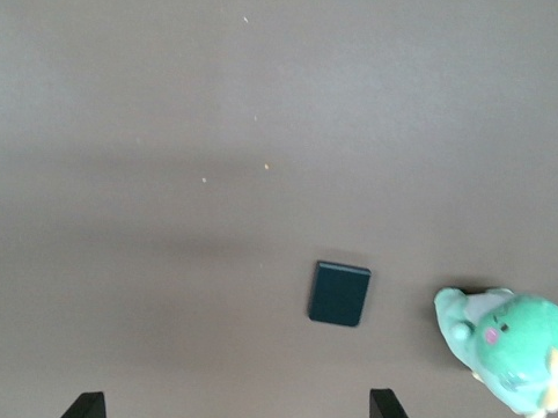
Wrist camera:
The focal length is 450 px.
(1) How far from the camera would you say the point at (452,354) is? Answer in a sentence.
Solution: The point at (452,354) sits 0.628 m from the camera.
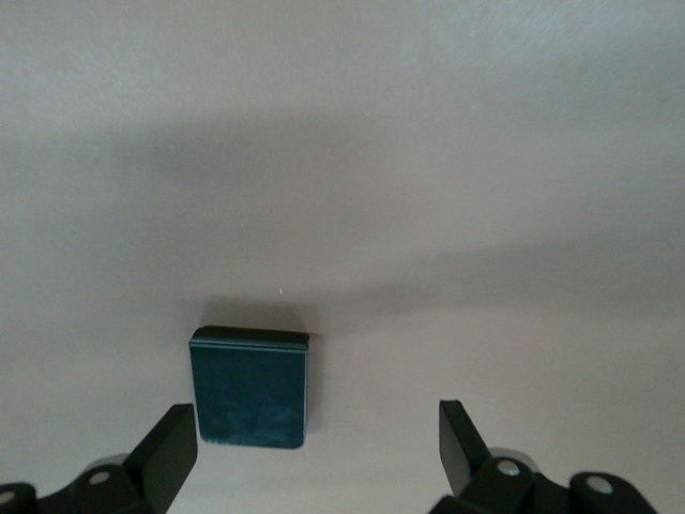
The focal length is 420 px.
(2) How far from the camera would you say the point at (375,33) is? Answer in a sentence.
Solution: The point at (375,33) sits 0.196 m from the camera.
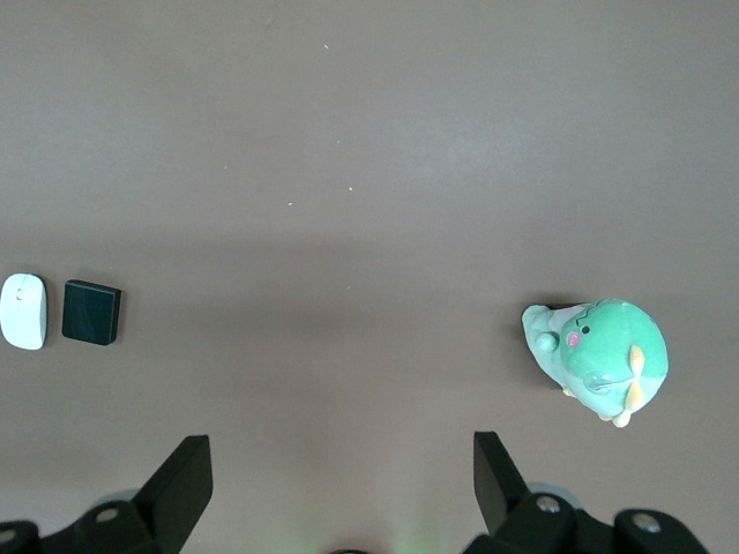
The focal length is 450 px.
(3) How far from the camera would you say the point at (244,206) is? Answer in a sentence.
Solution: The point at (244,206) sits 0.605 m from the camera.
